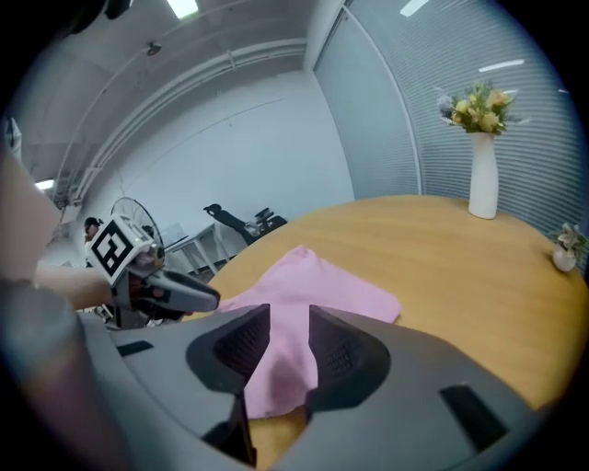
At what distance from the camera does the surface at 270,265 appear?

37 cm

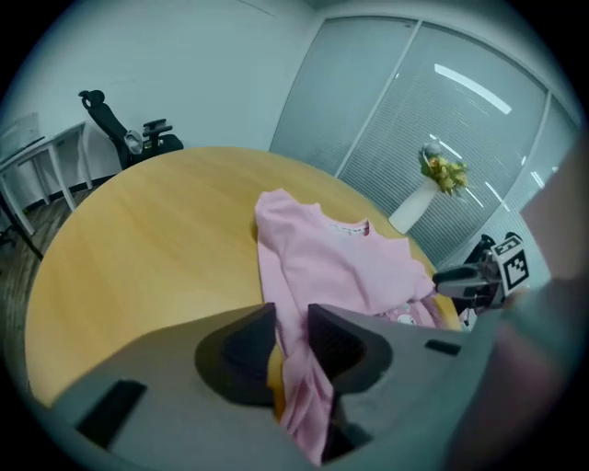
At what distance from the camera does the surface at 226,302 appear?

11 cm

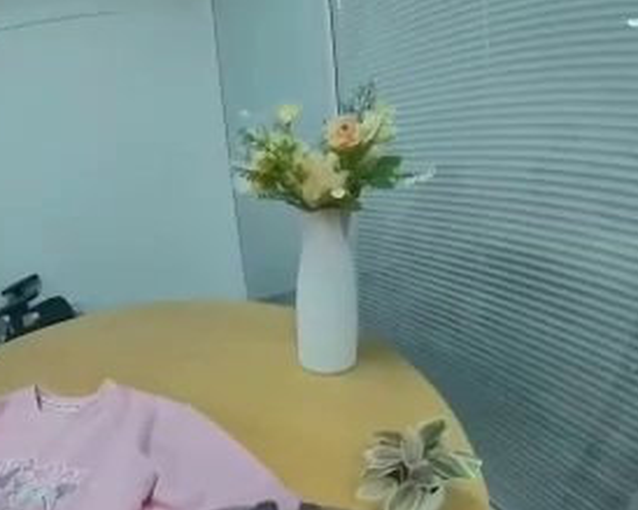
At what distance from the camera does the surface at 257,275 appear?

212 cm

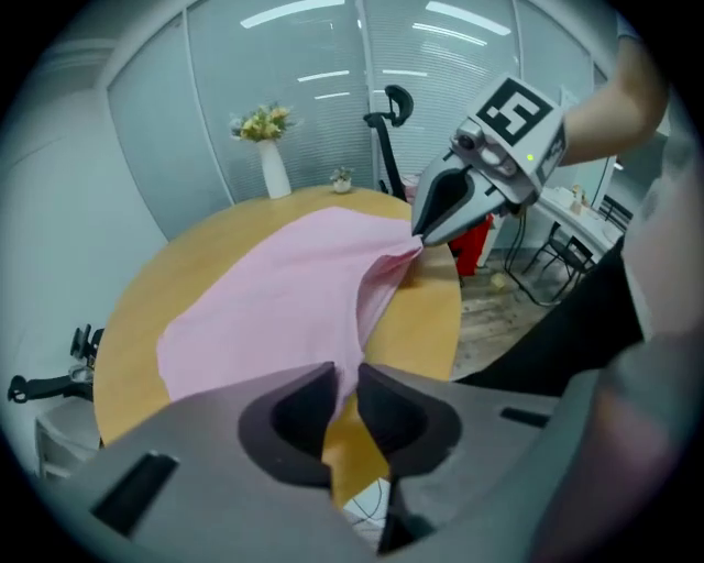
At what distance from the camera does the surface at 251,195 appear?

107 cm

